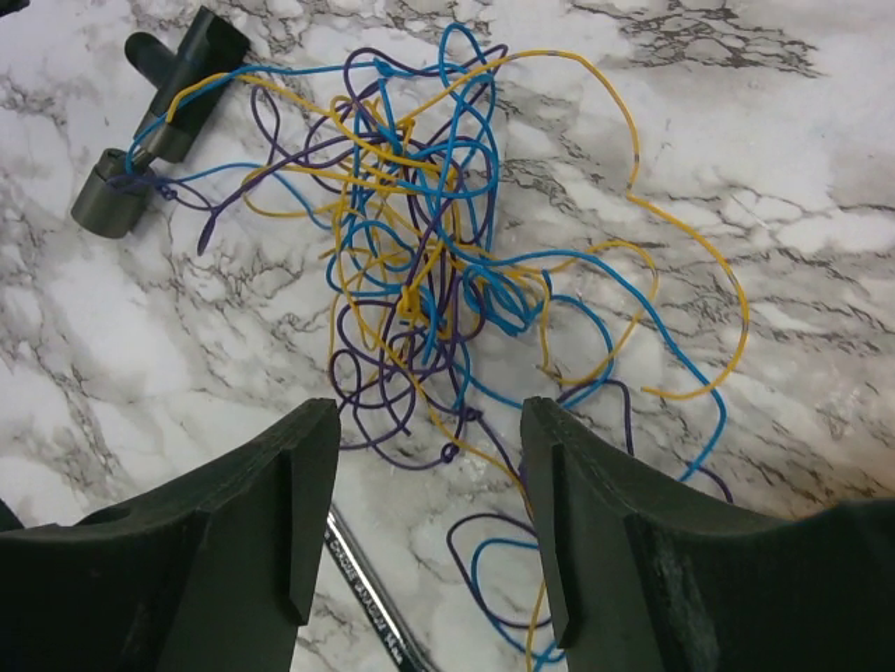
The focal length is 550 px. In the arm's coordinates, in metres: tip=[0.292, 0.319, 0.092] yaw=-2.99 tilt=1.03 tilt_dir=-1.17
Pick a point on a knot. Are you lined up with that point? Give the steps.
Knot: pixel (449, 451)
Where the gripper would land if it went straight down: (509, 407)
Offset right in the image ≈ -0.026 m
Offset up in the image ≈ -0.017 m
Image right, in the arm's axes = (cos(yaw), sin(yaw)) = (cos(-2.99), sin(-2.99)) = (-0.989, -0.151)
Image up, in the arm's axes = (-sin(yaw), cos(yaw)) = (0.151, -0.989)
Move = offset right × image right + offset up × image up = -0.026 × (-0.989, -0.151) + (-0.017) × (0.151, -0.989) = (0.023, 0.021) m
New position = tip + move = (0.292, 0.319) + (0.023, 0.021) = (0.315, 0.340) m
Distance to move = √(0.023² + 0.021²) = 0.031 m
Lined up (within 0.02 m)? 0.031 ≥ 0.02, so no
